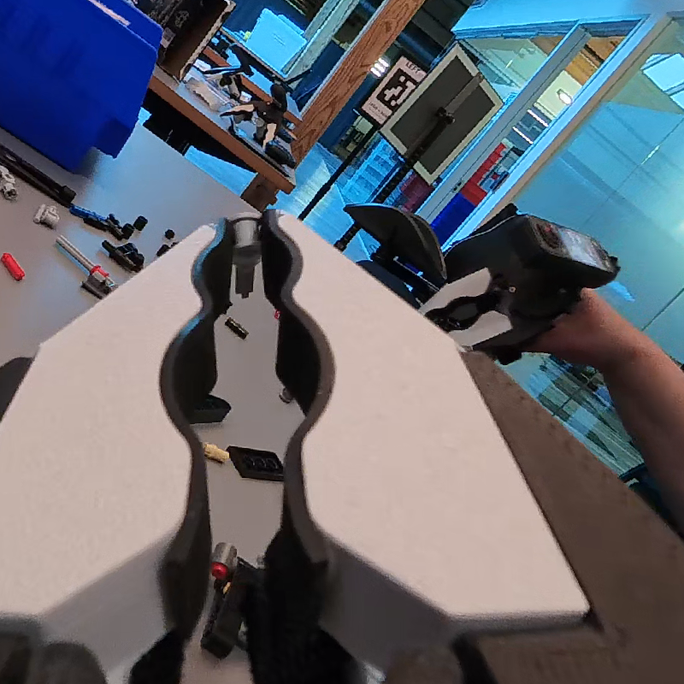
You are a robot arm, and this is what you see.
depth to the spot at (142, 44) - 407 mm
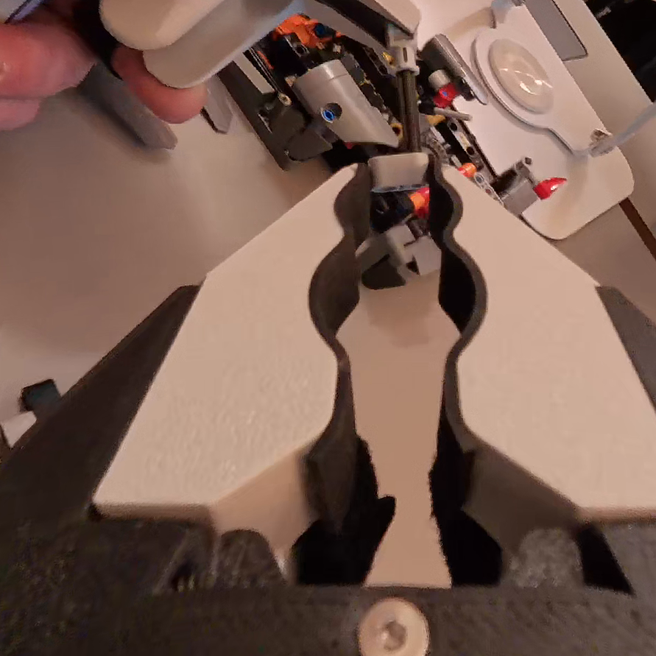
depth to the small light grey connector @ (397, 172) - 149 mm
